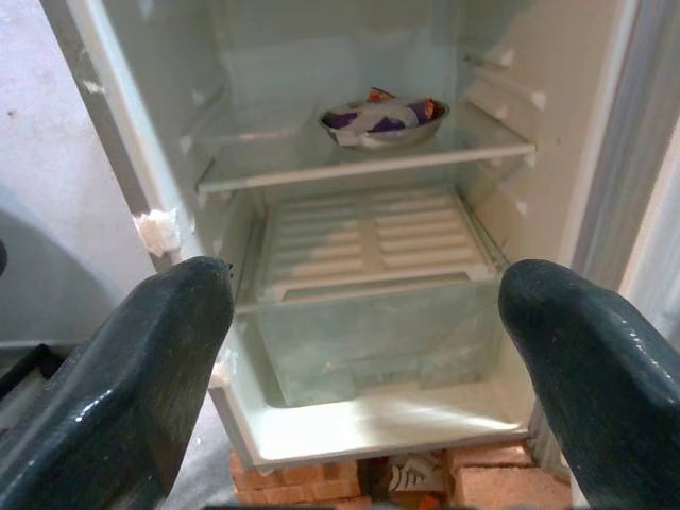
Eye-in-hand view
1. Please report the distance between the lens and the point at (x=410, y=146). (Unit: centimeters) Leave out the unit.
50.6
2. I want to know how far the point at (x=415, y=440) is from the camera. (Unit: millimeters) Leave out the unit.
637
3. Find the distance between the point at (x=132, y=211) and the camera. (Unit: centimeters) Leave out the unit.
39.2
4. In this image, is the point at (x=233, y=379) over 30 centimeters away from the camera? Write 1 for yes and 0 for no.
1
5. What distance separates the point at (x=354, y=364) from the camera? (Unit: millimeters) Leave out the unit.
660
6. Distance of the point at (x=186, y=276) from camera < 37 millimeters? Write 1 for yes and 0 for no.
0
